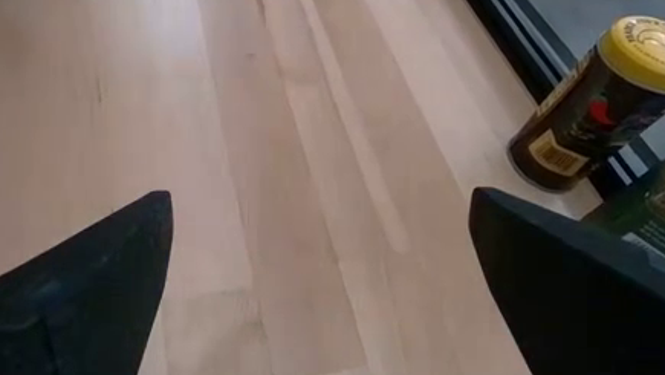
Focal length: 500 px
planar fingertip move to the yellow-capped spice jar located at (644,65):
Right 7.0 inches / up 0.0 inches.
TCP to the yellow-capped spice jar located at (644,65) along tool axis:
5.8 inches.
